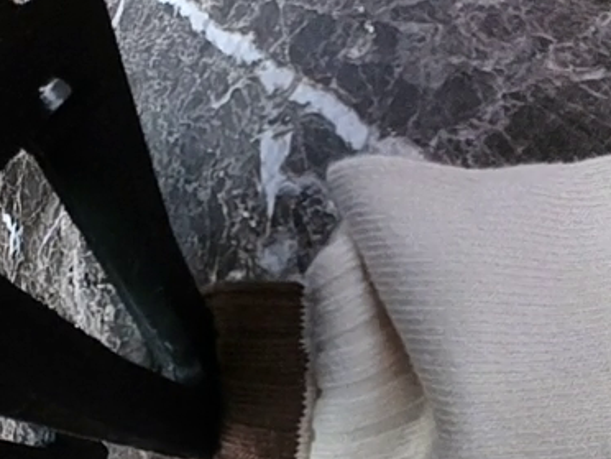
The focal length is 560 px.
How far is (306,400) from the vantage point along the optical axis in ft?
0.274

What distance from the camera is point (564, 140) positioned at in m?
0.079

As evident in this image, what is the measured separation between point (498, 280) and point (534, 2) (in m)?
0.049

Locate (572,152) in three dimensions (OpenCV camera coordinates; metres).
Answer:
(0.040, -0.012, 0.078)

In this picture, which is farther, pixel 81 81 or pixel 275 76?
pixel 275 76

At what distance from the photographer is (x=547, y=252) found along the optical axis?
2.76 inches

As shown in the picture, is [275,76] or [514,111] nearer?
[514,111]

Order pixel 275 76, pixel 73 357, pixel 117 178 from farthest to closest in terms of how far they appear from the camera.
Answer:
pixel 275 76
pixel 117 178
pixel 73 357

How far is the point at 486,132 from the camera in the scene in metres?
0.088

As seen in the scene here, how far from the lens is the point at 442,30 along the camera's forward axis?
9.7 cm

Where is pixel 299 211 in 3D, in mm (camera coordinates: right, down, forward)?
(-1, -3, 109)

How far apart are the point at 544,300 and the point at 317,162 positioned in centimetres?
5.4

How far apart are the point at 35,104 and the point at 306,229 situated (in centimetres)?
5.7

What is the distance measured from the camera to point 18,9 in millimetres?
61

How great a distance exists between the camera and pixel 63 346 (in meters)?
0.058

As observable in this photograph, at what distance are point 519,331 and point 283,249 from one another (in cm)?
5.3

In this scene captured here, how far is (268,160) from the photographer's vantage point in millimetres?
118

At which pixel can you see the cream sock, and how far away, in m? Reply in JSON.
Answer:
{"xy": [518, 440], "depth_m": 0.065}
